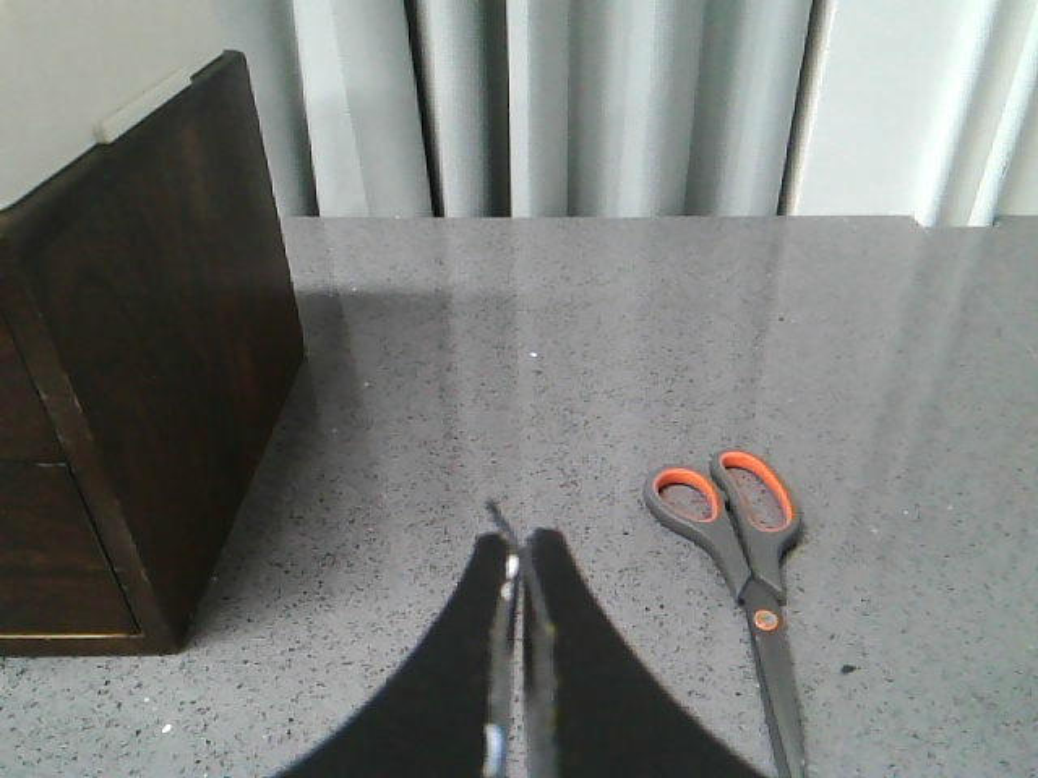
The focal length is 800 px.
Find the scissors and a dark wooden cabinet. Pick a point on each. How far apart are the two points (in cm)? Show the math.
Scissors: at (751, 561), depth: about 39.3 cm
Dark wooden cabinet: at (161, 324), depth: about 34.2 cm
Offset across the image: about 29.0 cm
Depth offset = 39.3 - 34.2 = 5.1 cm
Straight-line distance = sqrt(offset across the image^2 + depth offset^2) = sqrt(29.0^2 + 5.1^2) = 29.4 cm
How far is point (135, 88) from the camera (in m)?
0.336
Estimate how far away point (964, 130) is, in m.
0.685
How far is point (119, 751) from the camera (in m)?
0.327
